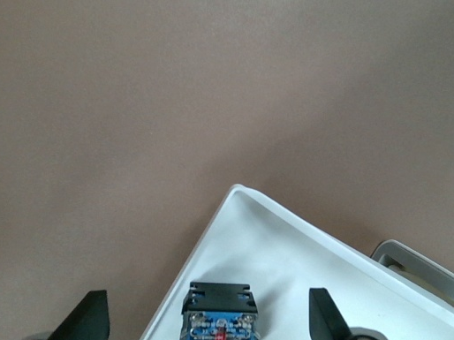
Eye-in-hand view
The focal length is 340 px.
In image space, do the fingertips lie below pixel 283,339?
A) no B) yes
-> A
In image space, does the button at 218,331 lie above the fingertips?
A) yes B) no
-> B
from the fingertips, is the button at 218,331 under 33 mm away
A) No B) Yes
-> B
